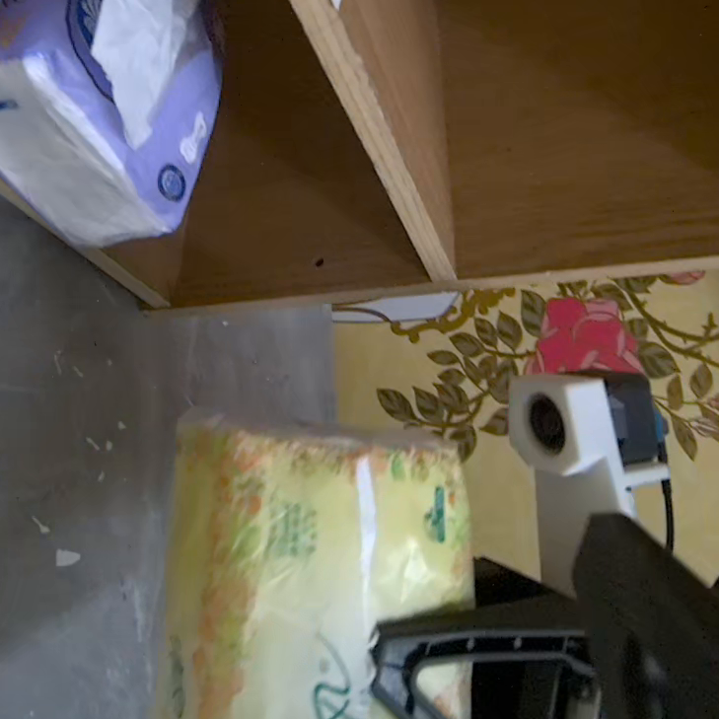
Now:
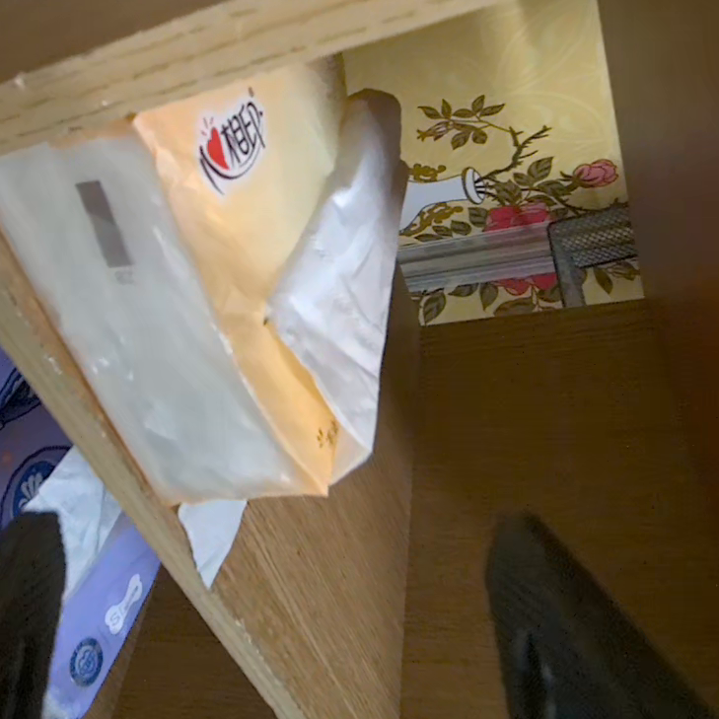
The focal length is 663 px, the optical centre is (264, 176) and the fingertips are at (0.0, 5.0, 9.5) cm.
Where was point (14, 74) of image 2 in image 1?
out of view
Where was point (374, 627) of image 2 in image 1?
[430, 121]
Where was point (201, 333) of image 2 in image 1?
out of view
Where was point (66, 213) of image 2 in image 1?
out of view
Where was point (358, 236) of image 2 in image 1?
out of view
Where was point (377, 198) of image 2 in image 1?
out of view
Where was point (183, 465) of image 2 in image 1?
out of view
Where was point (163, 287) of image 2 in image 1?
out of view
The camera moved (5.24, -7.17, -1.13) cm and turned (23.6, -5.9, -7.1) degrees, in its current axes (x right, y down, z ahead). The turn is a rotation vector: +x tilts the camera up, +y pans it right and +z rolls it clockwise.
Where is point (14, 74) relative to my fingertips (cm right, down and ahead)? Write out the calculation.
Match in image 1: out of view, so can't triangulate
Estimated depth ≈ 10.8 cm
Right of the camera = (x − centre x) × depth ÷ focal length = (14 − 264) × 10.8 ÷ 663 = -4.1 cm
Down from the camera = (y − centre y) × depth ÷ focal length = (74 − 176) × 10.8 ÷ 663 = -1.7 cm
From the fingertips = (right, down, depth) − fingertips = (-4.1, -1.7, 10.8) − (0.0, 5.0, 9.5) = (-4.1, -6.7, 1.3) cm
Between the fingers? no
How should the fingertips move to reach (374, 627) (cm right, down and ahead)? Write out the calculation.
Match in image 1: (430, 121)
Lens distortion: small, but non-square pixels can throw off triangulation
Estimated depth ≈ 28.2 cm
Right of the camera ≈ 4.7 cm
Down from the camera ≈ 18.0 cm
From the fingertips = (right, down, depth) − fingertips = (4.7, 18.0, 28.2) − (0.0, 5.0, 9.5) = (4.7, 13.0, 18.7) cm
Between the fingers? no
